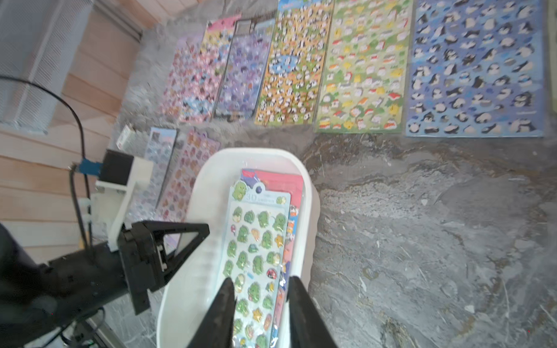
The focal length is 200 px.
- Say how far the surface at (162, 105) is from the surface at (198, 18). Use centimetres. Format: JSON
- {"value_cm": 21.6}
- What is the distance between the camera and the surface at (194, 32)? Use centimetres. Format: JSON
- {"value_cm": 47.5}
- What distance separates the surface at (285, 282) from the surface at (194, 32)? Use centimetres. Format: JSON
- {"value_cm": 53.8}
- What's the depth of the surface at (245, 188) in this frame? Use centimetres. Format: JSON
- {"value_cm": 28.9}
